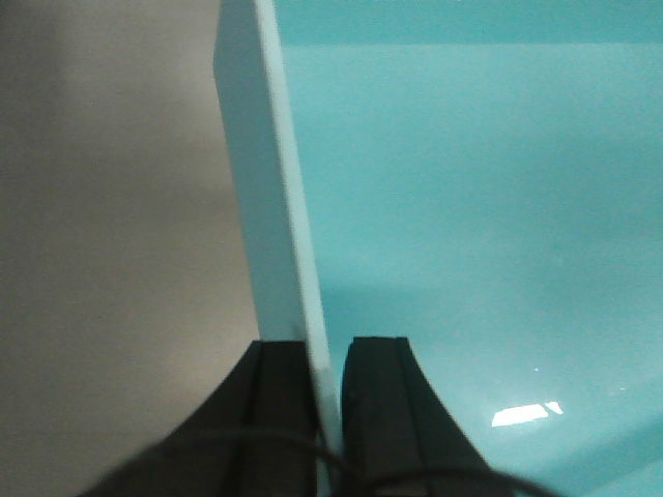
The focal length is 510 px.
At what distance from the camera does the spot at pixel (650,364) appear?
23.5cm
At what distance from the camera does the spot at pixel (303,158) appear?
19.4cm
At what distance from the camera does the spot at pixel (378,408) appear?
8.1cm
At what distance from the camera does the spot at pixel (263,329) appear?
17.5cm
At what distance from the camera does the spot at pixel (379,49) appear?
21.4cm
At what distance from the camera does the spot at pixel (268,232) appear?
13.2cm
